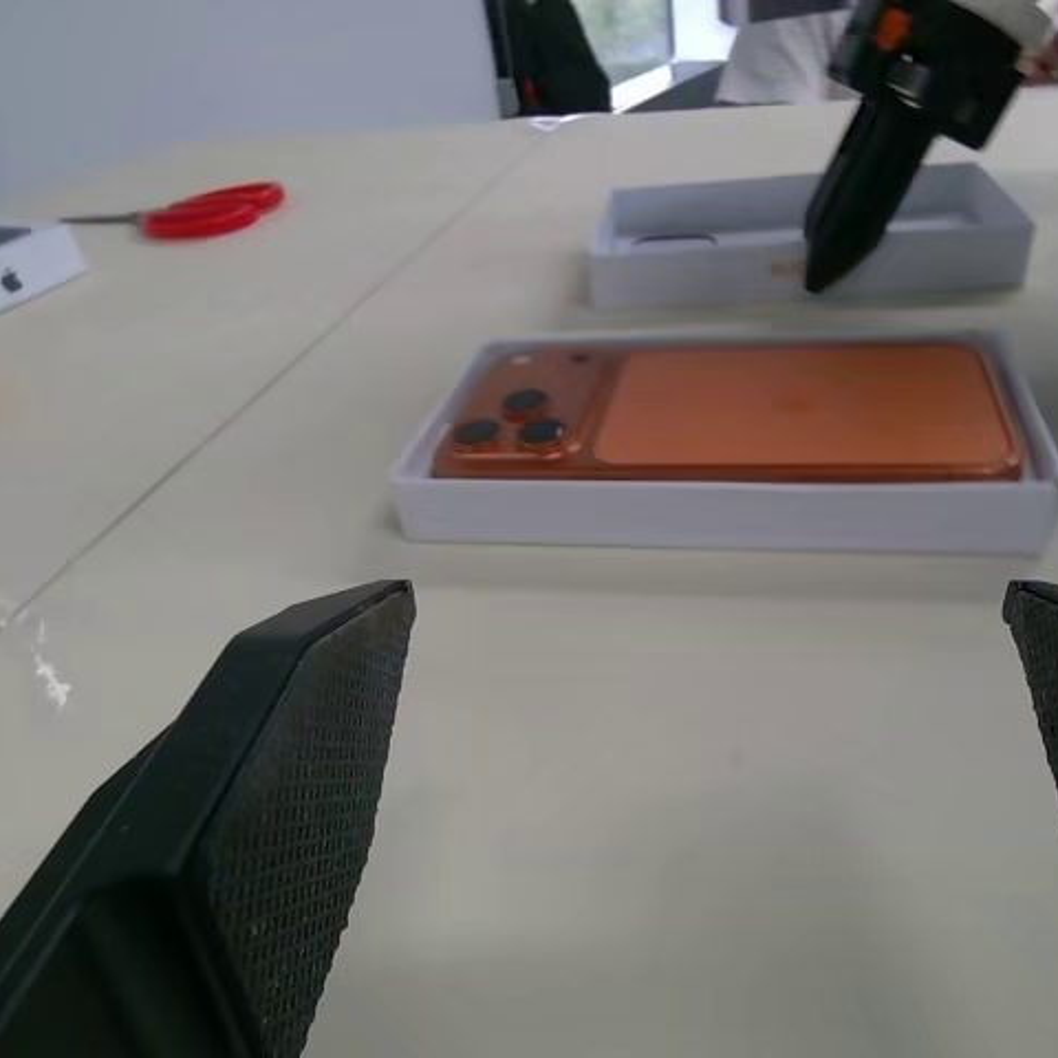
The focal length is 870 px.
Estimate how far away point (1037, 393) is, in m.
0.285
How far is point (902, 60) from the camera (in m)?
0.289
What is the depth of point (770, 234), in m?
0.406
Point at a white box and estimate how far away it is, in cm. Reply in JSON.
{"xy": [975, 516], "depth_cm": 21.7}
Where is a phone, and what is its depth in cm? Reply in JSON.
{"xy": [790, 408], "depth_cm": 25.1}
